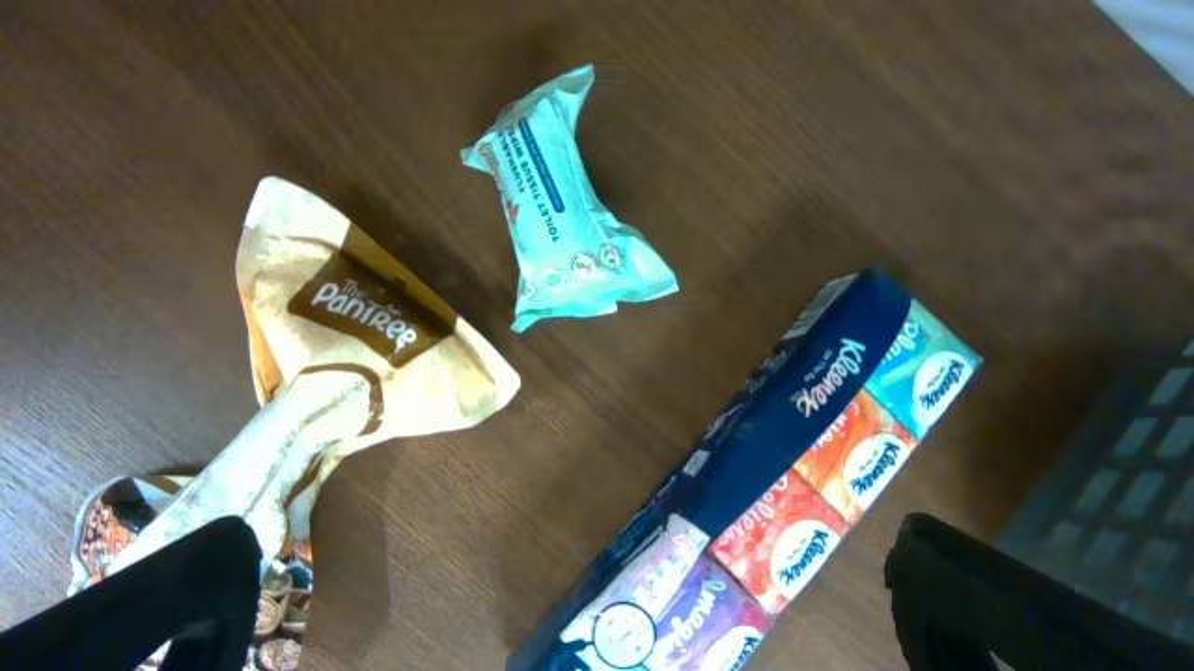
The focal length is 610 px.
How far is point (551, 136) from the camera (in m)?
0.282
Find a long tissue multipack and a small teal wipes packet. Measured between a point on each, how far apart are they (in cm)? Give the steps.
Long tissue multipack: pixel (784, 504), depth ≈ 27.4 cm
Small teal wipes packet: pixel (564, 202), depth ≈ 28.1 cm
Gap across the image ≈ 17.1 cm
Depth gap = 28.1 - 27.4 = 0.7 cm
Total distance = √(gap across the image² + depth gap²) = √(17.1² + 0.7²) = 17.1 cm
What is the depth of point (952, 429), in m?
0.351
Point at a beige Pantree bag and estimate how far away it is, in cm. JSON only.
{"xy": [344, 355], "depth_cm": 26.3}
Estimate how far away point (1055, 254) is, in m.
0.372
